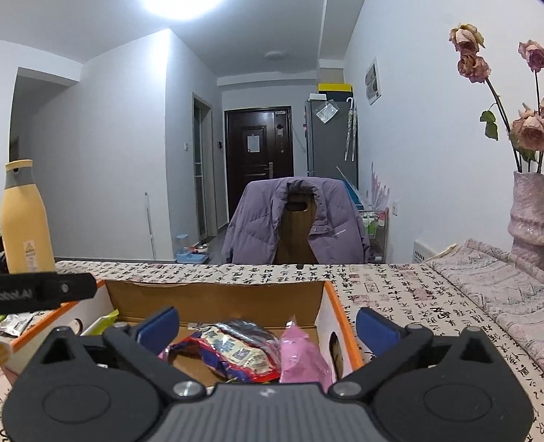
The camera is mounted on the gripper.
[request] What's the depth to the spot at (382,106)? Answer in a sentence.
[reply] The z-distance from the camera to the spot at (382,106) is 6.0 feet.
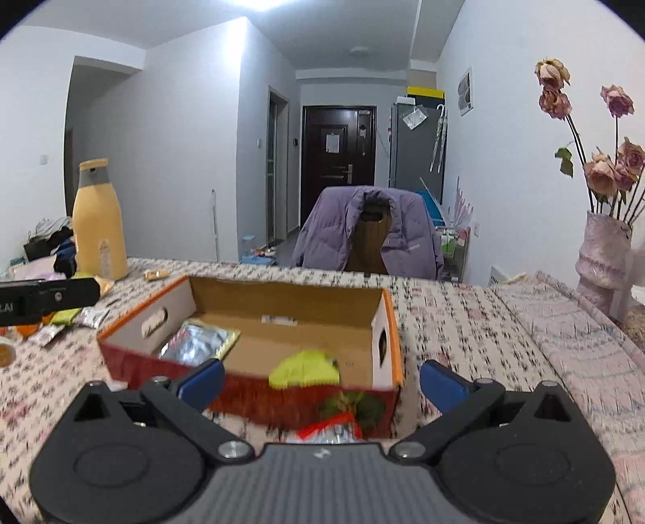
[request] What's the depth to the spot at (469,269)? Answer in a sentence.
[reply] The z-distance from the camera to the spot at (469,269) is 5.9 feet.
